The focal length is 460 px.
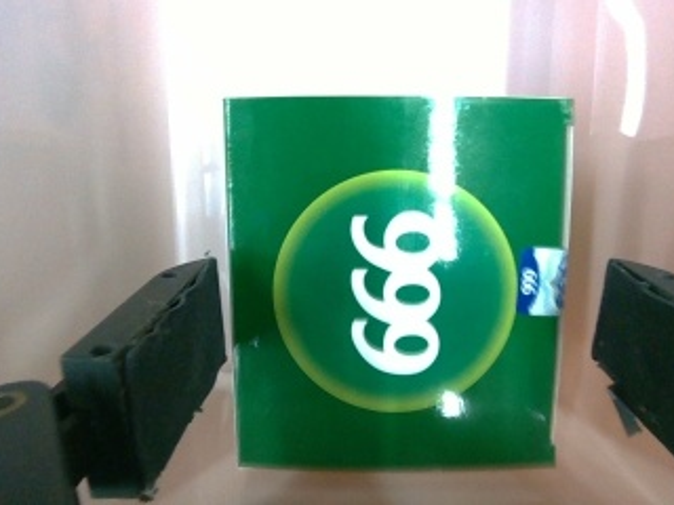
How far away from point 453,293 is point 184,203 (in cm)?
11.7

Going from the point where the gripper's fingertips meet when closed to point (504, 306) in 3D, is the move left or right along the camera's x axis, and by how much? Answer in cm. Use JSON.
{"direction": "right", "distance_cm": 2.2}

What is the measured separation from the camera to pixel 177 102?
175 mm

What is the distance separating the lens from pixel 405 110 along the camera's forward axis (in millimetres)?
105

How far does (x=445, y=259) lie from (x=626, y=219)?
0.393ft

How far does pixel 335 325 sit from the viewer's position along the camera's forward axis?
9.4cm

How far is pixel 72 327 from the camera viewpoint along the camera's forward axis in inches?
7.43

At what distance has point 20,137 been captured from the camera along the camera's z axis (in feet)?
0.586

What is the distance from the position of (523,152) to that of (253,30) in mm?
120

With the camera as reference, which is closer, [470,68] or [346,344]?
[346,344]

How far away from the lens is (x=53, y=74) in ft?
0.574

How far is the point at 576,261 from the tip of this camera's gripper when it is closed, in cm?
10.5

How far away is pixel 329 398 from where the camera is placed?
0.315 ft

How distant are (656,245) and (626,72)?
70 mm

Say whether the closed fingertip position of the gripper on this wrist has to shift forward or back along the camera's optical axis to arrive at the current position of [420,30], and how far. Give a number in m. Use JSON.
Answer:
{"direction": "forward", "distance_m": 0.057}

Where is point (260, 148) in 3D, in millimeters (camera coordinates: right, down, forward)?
(-15, -21, 92)

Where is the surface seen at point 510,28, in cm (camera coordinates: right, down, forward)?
(6.5, -8.4, 16.7)

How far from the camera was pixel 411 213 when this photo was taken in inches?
3.82

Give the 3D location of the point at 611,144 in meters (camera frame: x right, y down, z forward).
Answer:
(0.108, -0.043, 0.172)

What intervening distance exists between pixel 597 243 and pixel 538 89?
0.066m

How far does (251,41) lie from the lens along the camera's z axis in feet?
0.560

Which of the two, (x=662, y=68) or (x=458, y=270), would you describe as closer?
(x=458, y=270)

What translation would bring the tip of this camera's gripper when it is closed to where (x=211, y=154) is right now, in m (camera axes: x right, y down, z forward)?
(-0.064, -0.044, 0.065)

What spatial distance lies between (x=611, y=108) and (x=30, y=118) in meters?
0.221

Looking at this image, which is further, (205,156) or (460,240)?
(205,156)
